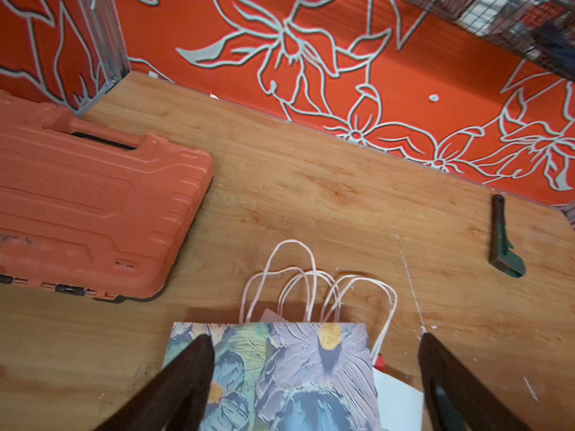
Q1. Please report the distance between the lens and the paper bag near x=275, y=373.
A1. Maybe 252 mm.

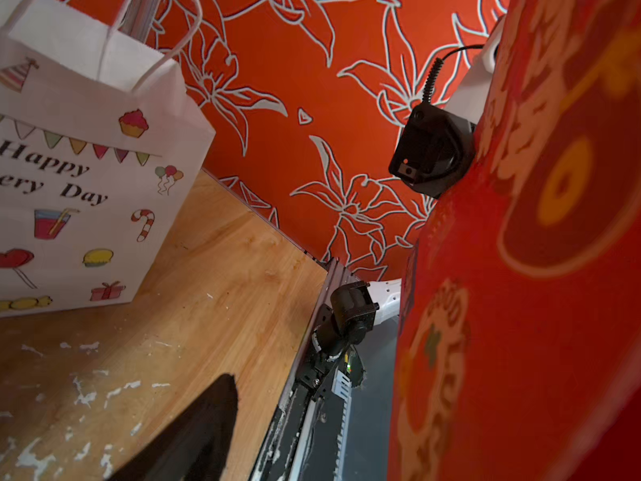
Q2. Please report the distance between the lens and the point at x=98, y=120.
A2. Maybe 242 mm.

